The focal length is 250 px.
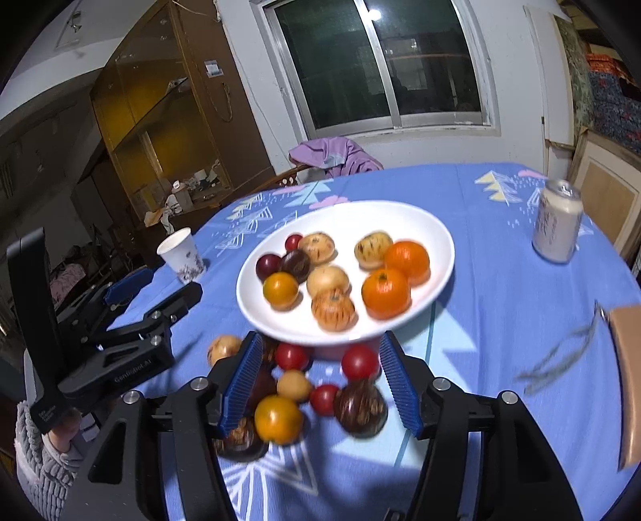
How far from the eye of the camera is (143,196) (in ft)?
4.841

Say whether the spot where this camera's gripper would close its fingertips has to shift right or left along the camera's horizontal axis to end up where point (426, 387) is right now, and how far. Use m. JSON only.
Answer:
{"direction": "right", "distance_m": 0.036}

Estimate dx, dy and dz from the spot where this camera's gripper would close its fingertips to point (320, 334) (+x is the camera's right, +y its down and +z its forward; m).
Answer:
(-0.003, 0.021, 0.097)

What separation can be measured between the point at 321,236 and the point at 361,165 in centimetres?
75.4

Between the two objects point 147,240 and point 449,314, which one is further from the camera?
point 147,240

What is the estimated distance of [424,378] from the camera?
8.0 cm

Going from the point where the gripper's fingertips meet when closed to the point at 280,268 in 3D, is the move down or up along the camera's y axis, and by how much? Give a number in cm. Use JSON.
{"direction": "up", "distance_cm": 4.2}

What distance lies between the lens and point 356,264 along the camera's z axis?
0.299 meters

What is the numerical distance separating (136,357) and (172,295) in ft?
0.190

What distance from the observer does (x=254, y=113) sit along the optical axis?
4.065ft

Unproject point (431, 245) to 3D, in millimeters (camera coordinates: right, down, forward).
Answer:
(128, -33, 268)

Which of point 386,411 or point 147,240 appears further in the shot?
point 147,240

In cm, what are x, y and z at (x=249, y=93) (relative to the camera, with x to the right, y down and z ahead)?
(-43.7, -108.1, 115.4)

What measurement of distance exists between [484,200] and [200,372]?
0.487 meters

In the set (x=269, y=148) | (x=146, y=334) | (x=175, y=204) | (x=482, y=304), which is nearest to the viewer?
(x=146, y=334)

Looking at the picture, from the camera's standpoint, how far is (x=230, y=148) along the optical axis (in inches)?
44.52

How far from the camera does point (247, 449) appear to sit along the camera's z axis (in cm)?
14.5

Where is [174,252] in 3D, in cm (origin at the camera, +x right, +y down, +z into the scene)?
(-24.2, -3.4, 35.1)

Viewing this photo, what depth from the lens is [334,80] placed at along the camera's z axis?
1126mm

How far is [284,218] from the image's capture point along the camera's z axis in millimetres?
494

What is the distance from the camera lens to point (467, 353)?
17.3 cm

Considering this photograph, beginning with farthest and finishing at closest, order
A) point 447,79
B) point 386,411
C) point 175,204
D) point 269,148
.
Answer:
point 269,148 → point 175,204 → point 447,79 → point 386,411

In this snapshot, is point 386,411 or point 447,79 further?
point 447,79

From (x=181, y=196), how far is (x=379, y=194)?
1209mm

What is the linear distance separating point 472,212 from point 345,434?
351mm

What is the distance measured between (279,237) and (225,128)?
1088 millimetres

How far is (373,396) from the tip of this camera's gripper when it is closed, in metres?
0.060
